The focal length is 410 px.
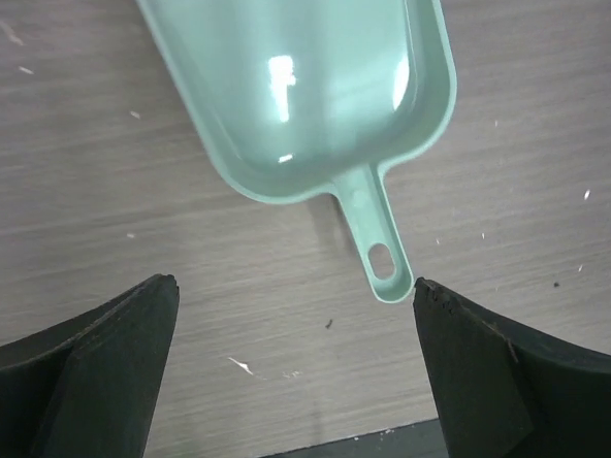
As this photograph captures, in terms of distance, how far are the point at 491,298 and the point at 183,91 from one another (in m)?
0.26

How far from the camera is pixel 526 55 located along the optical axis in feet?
0.81

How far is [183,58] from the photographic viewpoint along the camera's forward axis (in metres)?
0.22

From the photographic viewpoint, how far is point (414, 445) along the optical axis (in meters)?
0.36

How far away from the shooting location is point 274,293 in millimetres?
280

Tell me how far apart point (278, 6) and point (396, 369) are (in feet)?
0.89

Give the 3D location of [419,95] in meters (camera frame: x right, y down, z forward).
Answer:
(0.069, -0.081, 0.246)

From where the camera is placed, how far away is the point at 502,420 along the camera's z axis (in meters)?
0.09

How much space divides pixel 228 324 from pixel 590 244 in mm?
280

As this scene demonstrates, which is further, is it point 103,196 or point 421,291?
point 103,196

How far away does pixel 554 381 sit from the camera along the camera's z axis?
0.07 metres

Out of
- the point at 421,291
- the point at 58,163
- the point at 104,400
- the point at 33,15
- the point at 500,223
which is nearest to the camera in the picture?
the point at 104,400

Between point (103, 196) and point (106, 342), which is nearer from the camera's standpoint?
point (106, 342)

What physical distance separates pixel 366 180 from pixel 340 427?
22.1 centimetres

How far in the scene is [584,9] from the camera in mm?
243

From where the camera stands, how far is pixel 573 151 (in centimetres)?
27.6

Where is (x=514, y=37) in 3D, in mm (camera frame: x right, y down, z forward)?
(125, -115, 243)

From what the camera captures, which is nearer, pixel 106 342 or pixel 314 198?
pixel 106 342

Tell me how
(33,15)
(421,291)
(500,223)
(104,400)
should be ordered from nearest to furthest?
1. (104,400)
2. (421,291)
3. (33,15)
4. (500,223)

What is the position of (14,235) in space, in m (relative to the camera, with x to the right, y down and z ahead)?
(-0.174, 0.004, 0.240)

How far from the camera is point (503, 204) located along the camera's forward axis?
0.28 m

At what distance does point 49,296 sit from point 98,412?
204 mm

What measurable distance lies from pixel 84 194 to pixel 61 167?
19 mm
